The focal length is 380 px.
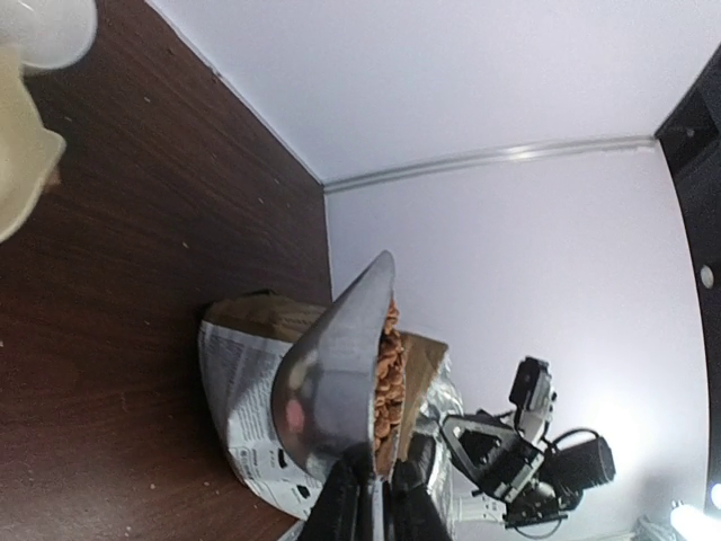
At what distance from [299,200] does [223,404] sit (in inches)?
21.40

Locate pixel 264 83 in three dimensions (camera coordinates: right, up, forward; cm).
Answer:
(-18.5, 34.2, 57.9)

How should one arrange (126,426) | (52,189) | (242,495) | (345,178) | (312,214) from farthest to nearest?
(345,178), (312,214), (242,495), (126,426), (52,189)

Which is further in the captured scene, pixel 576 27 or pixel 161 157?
pixel 576 27

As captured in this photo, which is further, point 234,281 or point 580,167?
point 580,167

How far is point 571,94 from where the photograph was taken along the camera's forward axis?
680 mm

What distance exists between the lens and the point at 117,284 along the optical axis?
0.979 ft

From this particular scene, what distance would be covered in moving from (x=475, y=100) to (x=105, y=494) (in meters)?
0.852

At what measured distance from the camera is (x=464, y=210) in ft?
3.023

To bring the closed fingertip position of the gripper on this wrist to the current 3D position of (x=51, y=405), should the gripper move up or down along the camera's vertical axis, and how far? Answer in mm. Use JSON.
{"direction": "down", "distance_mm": 40}

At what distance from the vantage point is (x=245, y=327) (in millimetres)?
337

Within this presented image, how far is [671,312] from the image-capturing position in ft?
2.452

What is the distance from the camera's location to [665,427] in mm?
703

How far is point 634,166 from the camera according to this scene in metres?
0.826

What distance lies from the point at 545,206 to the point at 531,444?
700 mm

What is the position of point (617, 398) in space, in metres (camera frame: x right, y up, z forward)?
(0.595, -0.280, 0.753)

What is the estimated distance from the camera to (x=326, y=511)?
6.8 cm

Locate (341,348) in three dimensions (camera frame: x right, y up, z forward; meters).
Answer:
(-0.008, -0.018, 0.100)

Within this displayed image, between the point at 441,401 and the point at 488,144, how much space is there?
0.761 meters

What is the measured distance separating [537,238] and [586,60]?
0.438m

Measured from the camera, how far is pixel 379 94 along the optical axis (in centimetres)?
65.9

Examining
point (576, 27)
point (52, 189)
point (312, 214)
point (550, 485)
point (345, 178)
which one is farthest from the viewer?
point (345, 178)

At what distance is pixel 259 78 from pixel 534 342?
0.798 metres

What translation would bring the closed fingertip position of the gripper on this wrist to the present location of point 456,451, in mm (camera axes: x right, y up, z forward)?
(80, -106, 234)

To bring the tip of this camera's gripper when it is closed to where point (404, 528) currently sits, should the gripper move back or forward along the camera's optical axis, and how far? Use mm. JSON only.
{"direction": "back", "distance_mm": 29}

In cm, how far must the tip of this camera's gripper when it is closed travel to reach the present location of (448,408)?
25.5

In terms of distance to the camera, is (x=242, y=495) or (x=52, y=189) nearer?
(x=52, y=189)
